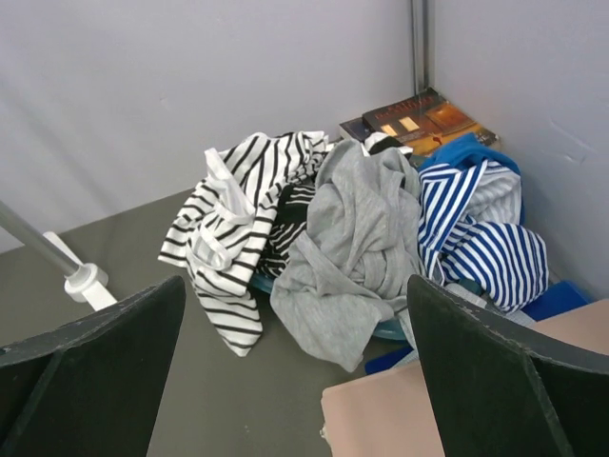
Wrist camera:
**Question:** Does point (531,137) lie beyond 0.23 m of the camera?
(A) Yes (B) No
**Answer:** (A)

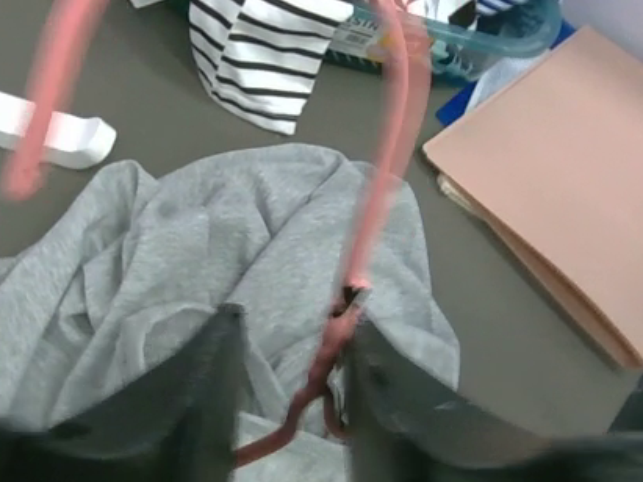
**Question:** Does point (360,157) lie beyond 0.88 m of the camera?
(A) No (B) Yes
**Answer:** (A)

